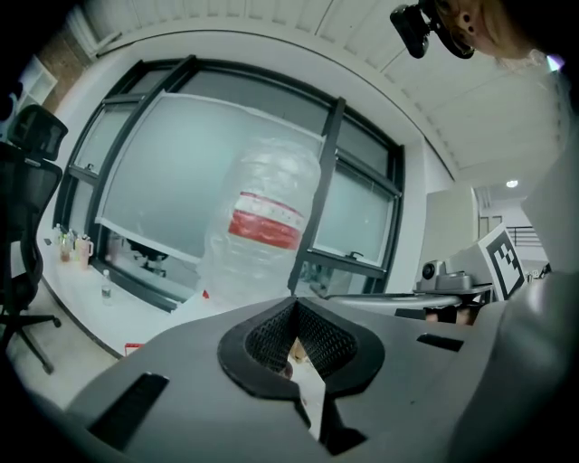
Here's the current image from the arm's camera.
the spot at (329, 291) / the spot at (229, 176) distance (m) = 1.41
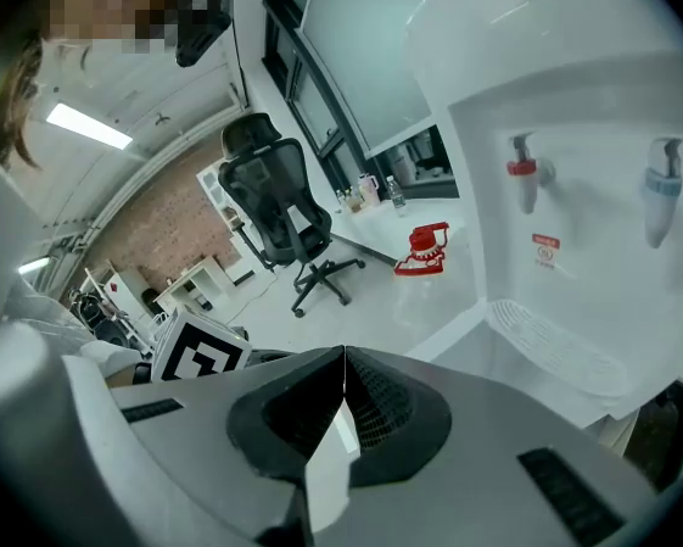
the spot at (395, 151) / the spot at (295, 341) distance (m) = 1.52
